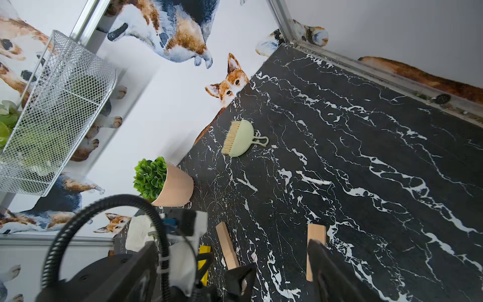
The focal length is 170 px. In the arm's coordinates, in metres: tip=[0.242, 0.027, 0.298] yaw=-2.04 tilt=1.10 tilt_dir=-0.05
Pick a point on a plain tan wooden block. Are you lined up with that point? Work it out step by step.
Plain tan wooden block: pixel (316, 230)
Going straight down, the gripper lands at: (339, 249)
Offset right in the picture: about -0.029 m
Offset up in the picture: about 0.030 m
Picture right, in the arm's axes = (cos(yaw), sin(yaw)) = (cos(-2.04), sin(-2.04)) = (-0.452, -0.892)
Picture up, in the arm's axes = (-sin(yaw), cos(yaw)) = (0.892, -0.452)
Move = offset right * picture right + offset up * picture up = -0.029 * (-0.452, -0.892) + 0.030 * (0.892, -0.452) = (0.040, 0.012) m
Goal = tip + move = (0.242, 0.027) + (0.040, 0.012) = (0.282, 0.039) m
Length of the move = sqrt(0.040^2 + 0.012^2) = 0.042 m
Lined up (within 0.02 m)? 0.042 >= 0.02, so no
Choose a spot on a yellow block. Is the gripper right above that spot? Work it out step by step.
Yellow block: pixel (205, 249)
Going straight down, the gripper lands at: (339, 249)
Offset right in the picture: about -0.322 m
Offset up in the picture: about -0.001 m
Picture right, in the arm's axes = (cos(yaw), sin(yaw)) = (cos(-2.04), sin(-2.04)) = (-0.452, -0.892)
Picture up, in the arm's axes = (-sin(yaw), cos(yaw)) = (0.892, -0.452)
Move = offset right * picture right + offset up * picture up = -0.322 * (-0.452, -0.892) + (-0.001) * (0.892, -0.452) = (0.145, 0.288) m
Goal = tip + move = (0.242, 0.027) + (0.145, 0.288) = (0.387, 0.315) m
Length of the move = sqrt(0.145^2 + 0.288^2) = 0.322 m
Lined up (within 0.02 m)? 0.322 >= 0.02, so no
